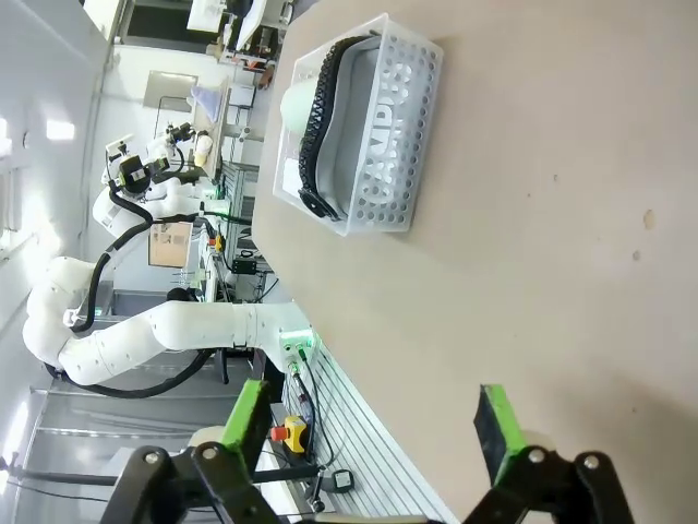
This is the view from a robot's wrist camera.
How far is pixel column 580, row 216 from me, looking through this camera? Use a full sentence.
=> Measured from the camera, pixel column 580, row 216 is 0.22 m away.
If I drew a straight line from pixel column 160, row 427 to pixel column 592, row 230, how long would it be? Use a full sentence.
=> Going straight from pixel column 160, row 427 to pixel column 592, row 230 covers 4.05 m.
Need to know if pixel column 592, row 230 is further from the camera than pixel column 38, row 88.
=> No
Identify the one closer to the camera: pixel column 22, row 212 or pixel column 59, row 108. Use a full sentence.
=> Depth-wise, of pixel column 22, row 212 and pixel column 59, row 108, the nearer is pixel column 22, row 212.
Quick check: how far is pixel column 38, row 88 from pixel column 59, row 108? Use a full sentence.
=> The distance from pixel column 38, row 88 to pixel column 59, row 108 is 0.62 m.
